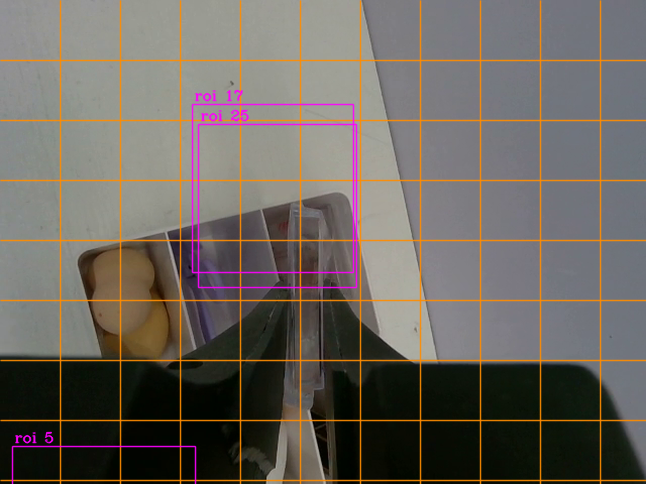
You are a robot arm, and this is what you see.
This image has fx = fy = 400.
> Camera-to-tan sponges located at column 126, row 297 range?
22.6 centimetres
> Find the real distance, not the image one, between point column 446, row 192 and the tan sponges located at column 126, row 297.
29.4 centimetres
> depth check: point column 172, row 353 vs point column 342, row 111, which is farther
Point column 342, row 111
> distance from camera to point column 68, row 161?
27.8 centimetres
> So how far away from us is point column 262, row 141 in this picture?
35.3 centimetres
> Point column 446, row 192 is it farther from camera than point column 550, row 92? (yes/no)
Yes
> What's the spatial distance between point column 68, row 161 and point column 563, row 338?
39.9 centimetres
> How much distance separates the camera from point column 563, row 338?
31.4 centimetres
